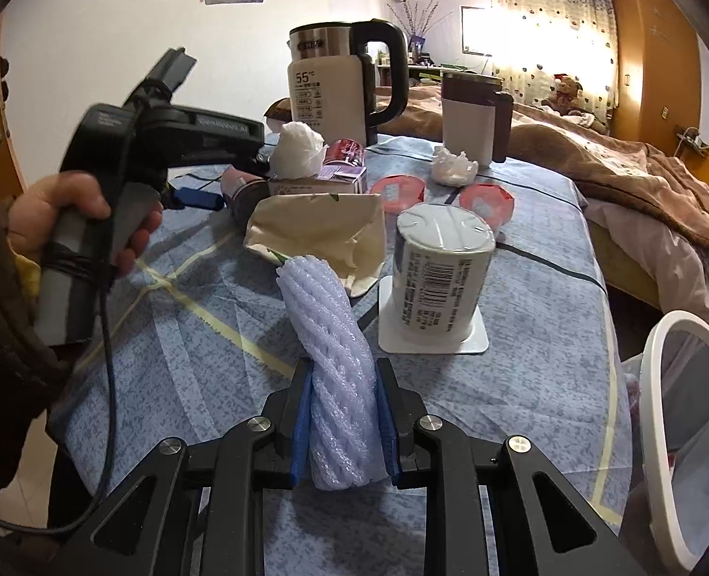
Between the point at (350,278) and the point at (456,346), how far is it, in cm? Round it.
About 8 cm.
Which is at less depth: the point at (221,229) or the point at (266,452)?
It's the point at (266,452).
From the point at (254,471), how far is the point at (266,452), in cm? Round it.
Roughly 1 cm.
